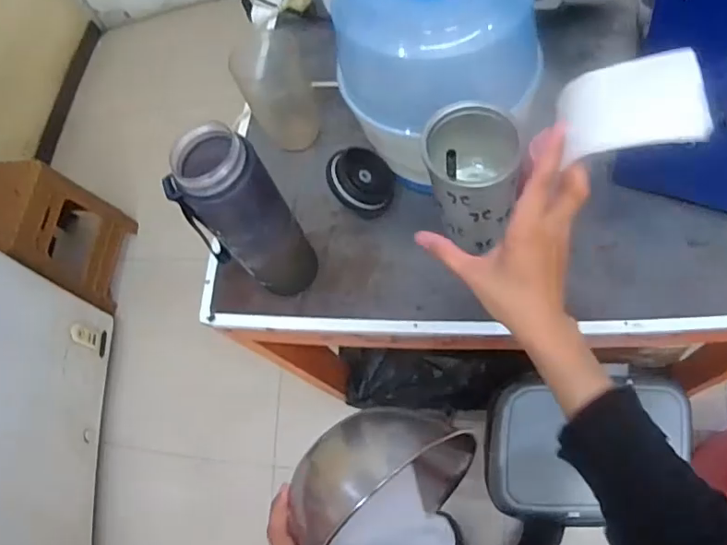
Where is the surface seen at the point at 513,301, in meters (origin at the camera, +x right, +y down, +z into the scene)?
(0.116, 0.023, 0.433)

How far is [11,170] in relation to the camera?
4.331 feet

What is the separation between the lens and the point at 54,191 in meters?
1.378

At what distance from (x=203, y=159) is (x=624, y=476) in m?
0.431

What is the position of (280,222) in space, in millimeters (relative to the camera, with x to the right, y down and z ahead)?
(-83, -49, 563)

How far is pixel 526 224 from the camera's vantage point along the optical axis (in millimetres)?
425

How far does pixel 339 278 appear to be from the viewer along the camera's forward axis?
67.1 cm

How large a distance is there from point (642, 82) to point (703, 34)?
94 millimetres

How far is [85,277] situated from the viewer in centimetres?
155.4

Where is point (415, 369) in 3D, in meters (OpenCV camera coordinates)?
(0.114, 0.214, 1.241)

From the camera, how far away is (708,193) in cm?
57.6

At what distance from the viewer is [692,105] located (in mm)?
349

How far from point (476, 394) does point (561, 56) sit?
0.742 metres

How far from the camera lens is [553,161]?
406mm

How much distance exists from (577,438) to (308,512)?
21.8 cm

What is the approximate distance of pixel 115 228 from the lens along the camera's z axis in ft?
5.537

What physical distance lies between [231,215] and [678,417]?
799 millimetres
